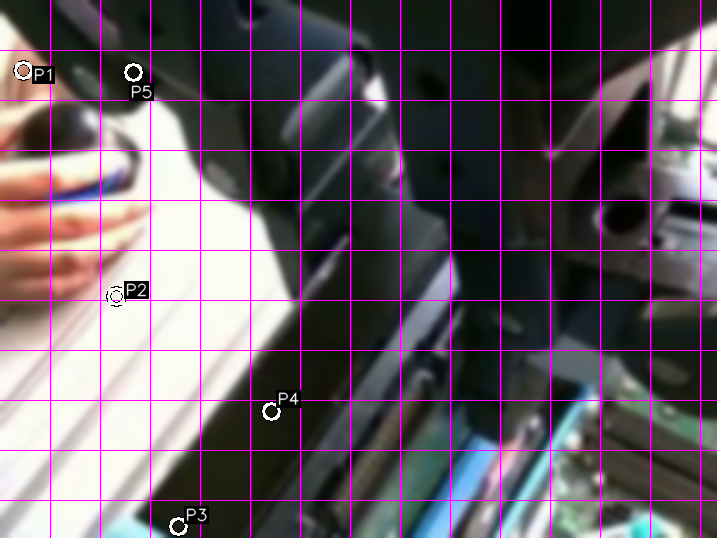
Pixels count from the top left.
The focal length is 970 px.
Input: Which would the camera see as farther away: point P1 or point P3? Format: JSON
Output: {"answer": "point P1"}
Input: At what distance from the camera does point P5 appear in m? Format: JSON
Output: {"answer_m": 0.124}
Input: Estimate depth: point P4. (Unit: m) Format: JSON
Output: {"answer_m": 0.136}
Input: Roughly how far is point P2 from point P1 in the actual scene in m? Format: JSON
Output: {"answer_m": 0.425}
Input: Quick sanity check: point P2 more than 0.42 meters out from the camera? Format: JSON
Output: {"answer": true}
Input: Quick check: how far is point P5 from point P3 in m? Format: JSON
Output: {"answer_m": 0.058}
